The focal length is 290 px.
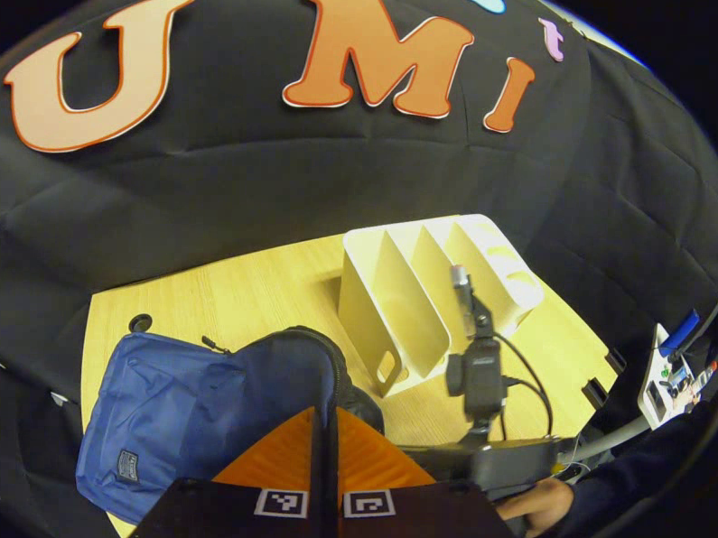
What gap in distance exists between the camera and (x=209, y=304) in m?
0.59

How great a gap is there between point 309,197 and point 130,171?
0.37 m

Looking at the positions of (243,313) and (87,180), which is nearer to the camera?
(87,180)

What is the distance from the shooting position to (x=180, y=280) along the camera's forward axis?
0.62 meters

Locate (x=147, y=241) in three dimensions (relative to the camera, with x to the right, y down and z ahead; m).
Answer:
(-0.430, -0.076, 0.478)

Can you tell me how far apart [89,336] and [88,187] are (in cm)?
44.4

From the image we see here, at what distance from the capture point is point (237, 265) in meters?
0.67

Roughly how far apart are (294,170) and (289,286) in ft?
0.96

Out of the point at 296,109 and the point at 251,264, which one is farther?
the point at 251,264

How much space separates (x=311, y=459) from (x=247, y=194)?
1.780 feet

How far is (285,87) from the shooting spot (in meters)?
0.37

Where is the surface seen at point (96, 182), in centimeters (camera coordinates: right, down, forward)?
(-42.7, -18.3, 31.2)

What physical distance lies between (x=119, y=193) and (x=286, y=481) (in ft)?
1.78

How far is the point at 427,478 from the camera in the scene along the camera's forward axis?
0.07m

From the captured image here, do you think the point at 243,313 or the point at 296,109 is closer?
the point at 296,109

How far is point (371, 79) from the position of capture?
1.345ft

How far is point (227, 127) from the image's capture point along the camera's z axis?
15.31 inches

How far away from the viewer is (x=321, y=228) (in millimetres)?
693

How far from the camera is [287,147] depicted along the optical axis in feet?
1.57

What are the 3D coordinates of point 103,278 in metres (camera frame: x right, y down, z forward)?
(-0.587, 0.010, 0.477)

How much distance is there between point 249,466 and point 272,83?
1.694ft
